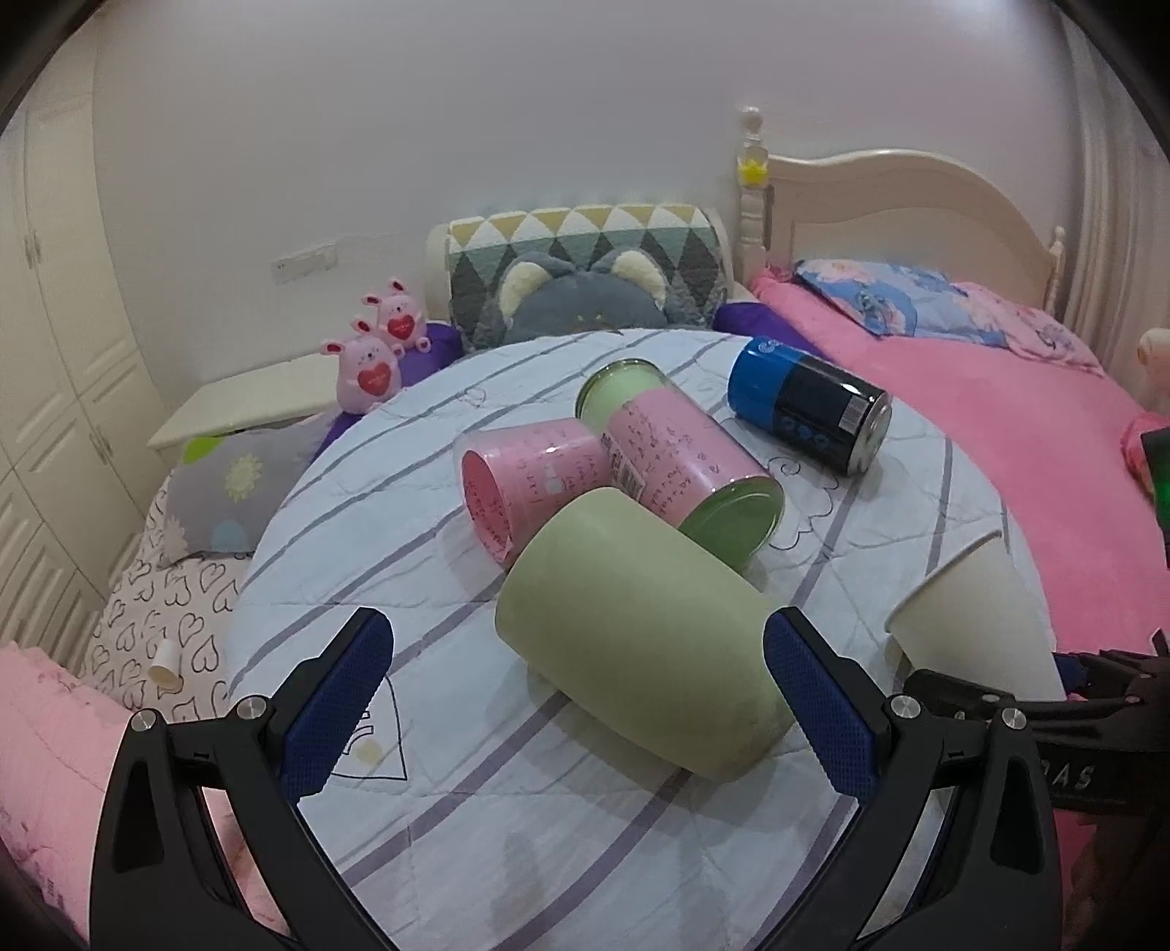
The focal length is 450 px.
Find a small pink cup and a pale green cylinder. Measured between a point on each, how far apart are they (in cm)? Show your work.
Small pink cup: pixel (518, 473), depth ≈ 21.1 cm
Pale green cylinder: pixel (615, 606), depth ≈ 13.5 cm
Difference across the image ≈ 5.7 cm
Depth difference = 21.1 - 13.5 = 7.6 cm
Distance = √(difference across the image² + depth difference²) = √(5.7² + 7.6²) = 9.5 cm
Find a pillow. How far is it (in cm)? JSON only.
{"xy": [229, 486], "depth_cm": 81.9}
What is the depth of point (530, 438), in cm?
22.8
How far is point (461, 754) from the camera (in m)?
0.15
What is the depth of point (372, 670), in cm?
9.5
